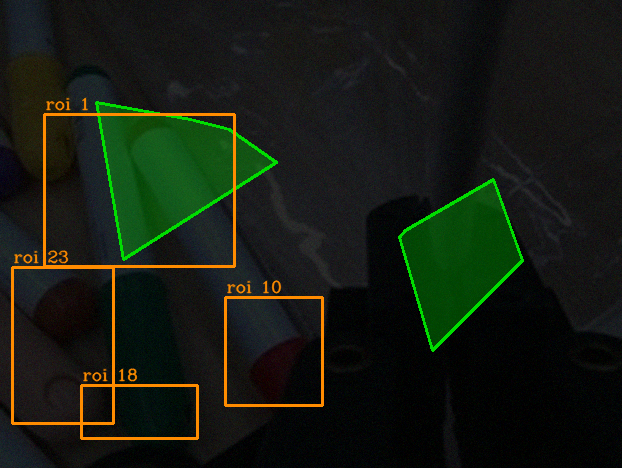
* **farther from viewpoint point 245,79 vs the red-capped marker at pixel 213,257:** Point 245,79.
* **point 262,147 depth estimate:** 0.218 m.
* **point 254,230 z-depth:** 0.197 m.
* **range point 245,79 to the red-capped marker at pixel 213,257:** 0.086 m.
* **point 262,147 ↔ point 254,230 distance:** 0.034 m.
